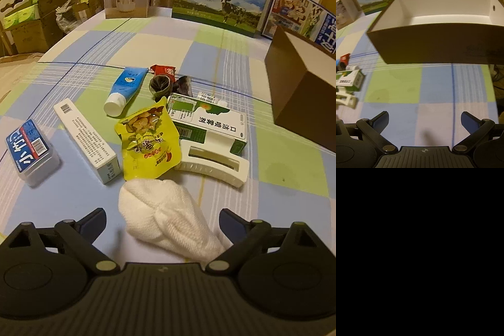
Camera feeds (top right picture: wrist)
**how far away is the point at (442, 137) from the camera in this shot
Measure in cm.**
It's 21.4 cm away.

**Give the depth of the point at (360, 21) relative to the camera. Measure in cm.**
55.9 cm from the camera.

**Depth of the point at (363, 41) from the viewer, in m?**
I'd estimate 0.442 m.

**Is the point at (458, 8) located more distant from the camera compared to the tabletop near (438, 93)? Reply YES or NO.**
YES

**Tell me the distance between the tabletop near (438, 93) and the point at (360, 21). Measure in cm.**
I'd say 59.7 cm.

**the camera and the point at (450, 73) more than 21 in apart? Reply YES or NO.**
NO

